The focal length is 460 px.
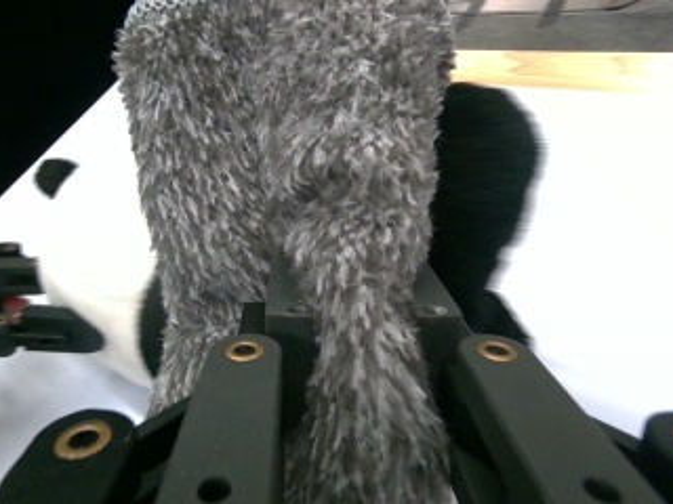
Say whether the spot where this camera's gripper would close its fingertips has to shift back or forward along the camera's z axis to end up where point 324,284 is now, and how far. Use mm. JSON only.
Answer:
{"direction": "back", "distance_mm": 32}

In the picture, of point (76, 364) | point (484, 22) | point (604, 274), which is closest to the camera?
point (604, 274)

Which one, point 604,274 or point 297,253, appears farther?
point 604,274

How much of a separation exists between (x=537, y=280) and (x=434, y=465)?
7.95 inches

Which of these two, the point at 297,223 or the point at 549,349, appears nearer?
the point at 297,223

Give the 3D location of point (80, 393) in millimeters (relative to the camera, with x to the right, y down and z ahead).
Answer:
(-173, 96, 296)

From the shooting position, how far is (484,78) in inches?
14.93

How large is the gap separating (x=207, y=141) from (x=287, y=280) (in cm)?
3.6

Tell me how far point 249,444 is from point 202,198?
6.0 centimetres

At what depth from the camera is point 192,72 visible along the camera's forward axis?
0.318ft

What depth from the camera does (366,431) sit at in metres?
0.071

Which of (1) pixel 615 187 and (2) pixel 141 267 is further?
(1) pixel 615 187

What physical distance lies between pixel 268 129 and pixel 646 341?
0.211 metres

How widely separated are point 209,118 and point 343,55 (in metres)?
0.032

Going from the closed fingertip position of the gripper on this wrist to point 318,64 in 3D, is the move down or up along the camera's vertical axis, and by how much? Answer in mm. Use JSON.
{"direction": "up", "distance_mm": 46}

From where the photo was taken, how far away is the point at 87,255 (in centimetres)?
20.4

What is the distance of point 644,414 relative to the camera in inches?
7.98

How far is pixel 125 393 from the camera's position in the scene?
286 millimetres

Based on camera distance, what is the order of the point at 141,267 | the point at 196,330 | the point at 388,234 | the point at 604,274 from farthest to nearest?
the point at 604,274, the point at 141,267, the point at 196,330, the point at 388,234

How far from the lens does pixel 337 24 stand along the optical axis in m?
0.089

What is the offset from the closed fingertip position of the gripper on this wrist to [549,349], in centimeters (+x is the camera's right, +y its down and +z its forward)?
(10.2, 3.9, 11.6)

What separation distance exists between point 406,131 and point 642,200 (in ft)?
0.759

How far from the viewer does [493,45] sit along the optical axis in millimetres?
1401

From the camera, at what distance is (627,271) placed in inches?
9.43

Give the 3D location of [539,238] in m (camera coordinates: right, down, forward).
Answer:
(0.114, -0.008, 0.265)

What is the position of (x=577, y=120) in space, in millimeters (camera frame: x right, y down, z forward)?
(155, -85, 305)

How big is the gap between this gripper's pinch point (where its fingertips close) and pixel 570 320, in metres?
0.169
